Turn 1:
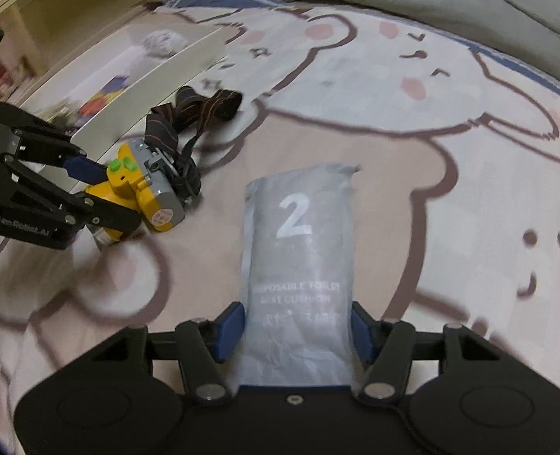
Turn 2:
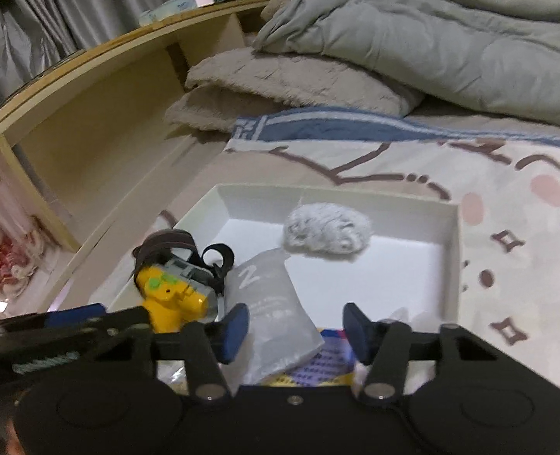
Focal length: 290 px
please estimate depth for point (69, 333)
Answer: ~3.9 in.
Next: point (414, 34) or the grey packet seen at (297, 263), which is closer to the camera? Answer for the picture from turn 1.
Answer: The grey packet seen at (297, 263).
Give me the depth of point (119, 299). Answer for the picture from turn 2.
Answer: ~9.3 in.
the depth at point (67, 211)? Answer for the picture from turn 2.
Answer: ~23.0 in.
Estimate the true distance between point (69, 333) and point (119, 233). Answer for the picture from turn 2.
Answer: ~14.9 in.
